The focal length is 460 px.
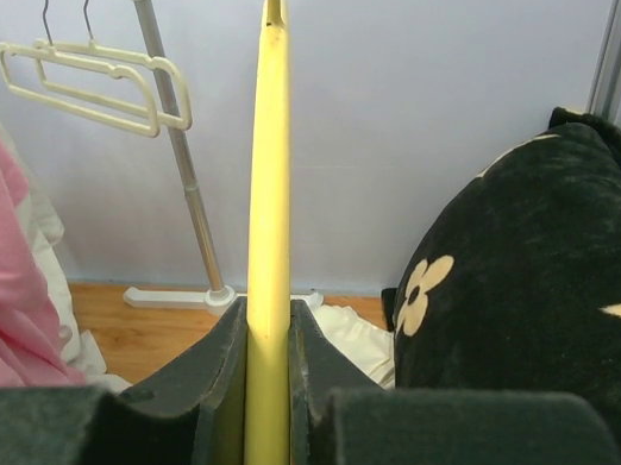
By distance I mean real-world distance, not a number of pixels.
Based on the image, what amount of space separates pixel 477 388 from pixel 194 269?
694 millimetres

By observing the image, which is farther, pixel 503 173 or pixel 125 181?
pixel 125 181

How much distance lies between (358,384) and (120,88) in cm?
80.1

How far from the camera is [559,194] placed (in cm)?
45.7

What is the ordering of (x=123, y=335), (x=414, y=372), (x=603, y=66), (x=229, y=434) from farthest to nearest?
1. (x=123, y=335)
2. (x=603, y=66)
3. (x=414, y=372)
4. (x=229, y=434)

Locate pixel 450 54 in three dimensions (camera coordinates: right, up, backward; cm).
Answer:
(19.6, 25.1, -66.7)

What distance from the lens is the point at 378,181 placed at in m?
0.775

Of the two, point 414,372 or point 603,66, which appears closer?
point 414,372

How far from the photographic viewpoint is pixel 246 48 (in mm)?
704

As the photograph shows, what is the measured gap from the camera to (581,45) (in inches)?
25.03

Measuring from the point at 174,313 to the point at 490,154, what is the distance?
600mm

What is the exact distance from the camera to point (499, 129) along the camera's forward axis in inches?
27.74

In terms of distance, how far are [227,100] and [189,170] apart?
15.2 centimetres

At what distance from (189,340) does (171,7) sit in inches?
20.59

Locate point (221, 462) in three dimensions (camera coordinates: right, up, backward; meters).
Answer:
(-0.015, -0.038, -0.075)

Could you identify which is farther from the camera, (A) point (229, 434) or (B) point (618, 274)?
(B) point (618, 274)

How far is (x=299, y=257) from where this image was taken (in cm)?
87.2

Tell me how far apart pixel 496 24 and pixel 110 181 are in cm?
68.7

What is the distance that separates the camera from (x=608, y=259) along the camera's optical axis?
14.01 inches

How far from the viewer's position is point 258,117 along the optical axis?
0.146 m

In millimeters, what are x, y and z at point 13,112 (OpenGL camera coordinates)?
(-536, 217, -815)

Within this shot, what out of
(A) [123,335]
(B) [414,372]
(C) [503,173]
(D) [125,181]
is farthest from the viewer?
(D) [125,181]

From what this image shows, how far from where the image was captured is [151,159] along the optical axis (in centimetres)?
82.0
